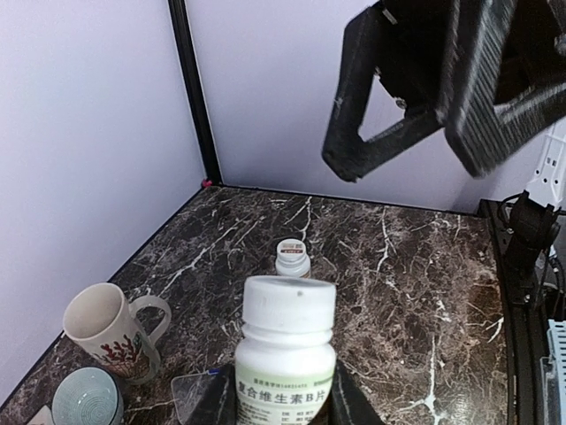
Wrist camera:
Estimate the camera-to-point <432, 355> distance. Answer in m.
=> Approximately 0.346 m
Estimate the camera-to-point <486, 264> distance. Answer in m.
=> Approximately 0.450 m
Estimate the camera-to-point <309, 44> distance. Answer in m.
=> Approximately 0.578 m
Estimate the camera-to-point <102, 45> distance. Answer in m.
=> Approximately 0.472 m
